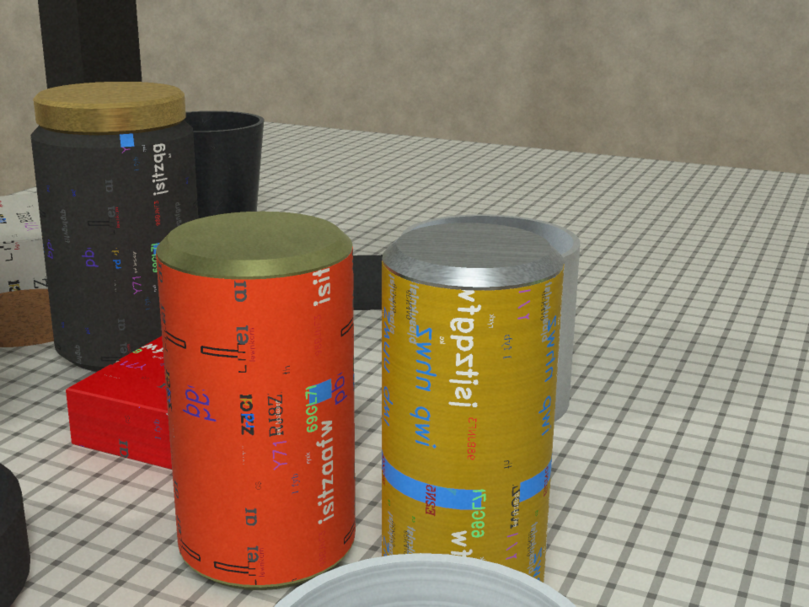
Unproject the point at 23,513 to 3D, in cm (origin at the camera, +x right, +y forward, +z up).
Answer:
(-13.4, 37.4, -7.4)

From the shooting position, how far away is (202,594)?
1.220 ft

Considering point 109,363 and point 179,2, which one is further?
point 179,2

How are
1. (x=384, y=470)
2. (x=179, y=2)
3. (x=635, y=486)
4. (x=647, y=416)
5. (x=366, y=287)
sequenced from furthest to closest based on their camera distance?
(x=179, y=2), (x=366, y=287), (x=647, y=416), (x=635, y=486), (x=384, y=470)

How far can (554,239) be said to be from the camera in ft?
1.70

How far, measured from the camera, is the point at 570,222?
825 millimetres

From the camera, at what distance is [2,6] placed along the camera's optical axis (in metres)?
3.24

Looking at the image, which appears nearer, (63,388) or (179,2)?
(63,388)

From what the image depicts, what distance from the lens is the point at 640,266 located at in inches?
28.44

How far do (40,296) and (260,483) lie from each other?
1.126ft

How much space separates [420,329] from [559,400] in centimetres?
21.8

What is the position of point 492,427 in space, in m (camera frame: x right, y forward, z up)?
(0.025, 0.301, -0.035)

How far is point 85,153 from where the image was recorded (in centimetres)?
50.3

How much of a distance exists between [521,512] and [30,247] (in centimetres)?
44.3

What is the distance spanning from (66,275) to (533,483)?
305mm

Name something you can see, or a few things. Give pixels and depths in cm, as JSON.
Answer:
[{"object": "can", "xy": [469, 392], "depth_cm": 29.7}]

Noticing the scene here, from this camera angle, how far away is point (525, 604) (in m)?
0.23

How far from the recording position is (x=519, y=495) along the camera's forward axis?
0.31 metres
